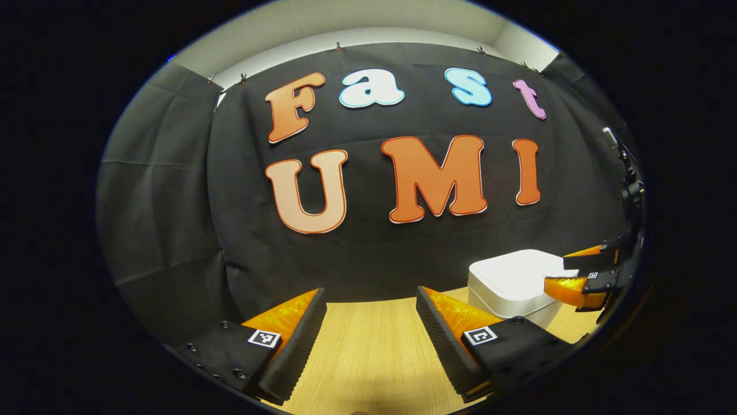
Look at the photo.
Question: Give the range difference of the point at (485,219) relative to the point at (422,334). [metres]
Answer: 0.148

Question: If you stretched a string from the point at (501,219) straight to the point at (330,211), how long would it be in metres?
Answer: 0.608

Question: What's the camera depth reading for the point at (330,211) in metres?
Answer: 0.600

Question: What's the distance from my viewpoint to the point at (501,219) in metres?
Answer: 0.536

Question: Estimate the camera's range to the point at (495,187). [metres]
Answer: 0.522

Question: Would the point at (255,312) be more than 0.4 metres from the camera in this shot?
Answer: Yes.

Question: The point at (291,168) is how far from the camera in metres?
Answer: 0.584

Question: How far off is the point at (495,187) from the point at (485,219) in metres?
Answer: 0.134

